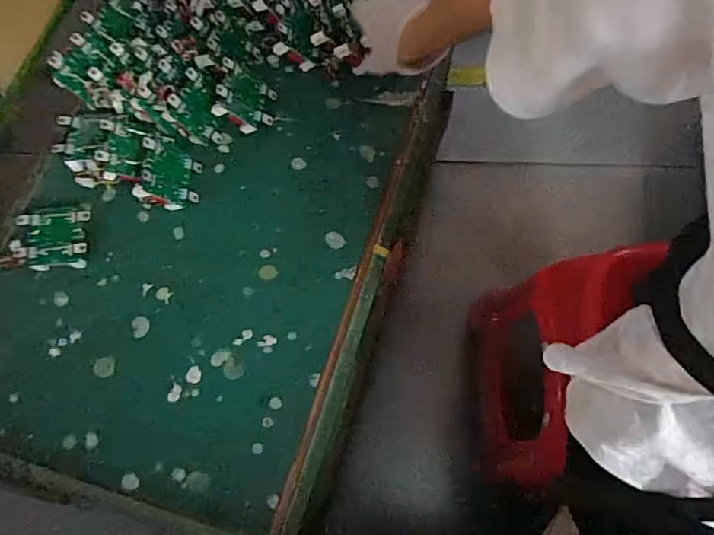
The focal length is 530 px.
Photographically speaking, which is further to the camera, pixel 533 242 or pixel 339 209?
pixel 533 242

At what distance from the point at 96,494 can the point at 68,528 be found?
0.165ft

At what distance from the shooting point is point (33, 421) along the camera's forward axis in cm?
72.3

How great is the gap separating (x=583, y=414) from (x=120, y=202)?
2.266 feet

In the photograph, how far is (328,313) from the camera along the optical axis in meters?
0.745

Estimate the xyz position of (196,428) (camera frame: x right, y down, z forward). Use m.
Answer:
(-0.211, 0.213, 0.707)

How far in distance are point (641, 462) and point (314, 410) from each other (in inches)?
16.16

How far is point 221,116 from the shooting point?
2.605ft

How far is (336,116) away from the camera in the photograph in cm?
82.5

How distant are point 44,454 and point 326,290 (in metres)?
0.428

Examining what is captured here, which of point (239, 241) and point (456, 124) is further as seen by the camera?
point (456, 124)

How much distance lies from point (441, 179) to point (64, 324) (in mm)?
787

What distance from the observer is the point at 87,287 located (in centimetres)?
76.0

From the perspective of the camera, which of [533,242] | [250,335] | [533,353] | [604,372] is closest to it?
[604,372]

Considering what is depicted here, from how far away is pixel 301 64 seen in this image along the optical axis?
844mm

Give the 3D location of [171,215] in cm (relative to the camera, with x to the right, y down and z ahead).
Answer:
(-27.2, -7.7, 78.0)

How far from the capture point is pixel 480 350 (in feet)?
3.060

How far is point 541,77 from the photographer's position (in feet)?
0.789

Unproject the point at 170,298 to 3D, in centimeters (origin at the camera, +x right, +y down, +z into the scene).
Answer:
(-26.6, 4.4, 75.7)

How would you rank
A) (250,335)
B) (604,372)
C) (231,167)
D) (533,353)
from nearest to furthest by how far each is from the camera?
(604,372) → (250,335) → (231,167) → (533,353)

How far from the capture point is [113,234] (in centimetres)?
77.2

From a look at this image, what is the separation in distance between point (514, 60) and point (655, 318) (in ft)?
0.940

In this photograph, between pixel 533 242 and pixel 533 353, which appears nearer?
pixel 533 353
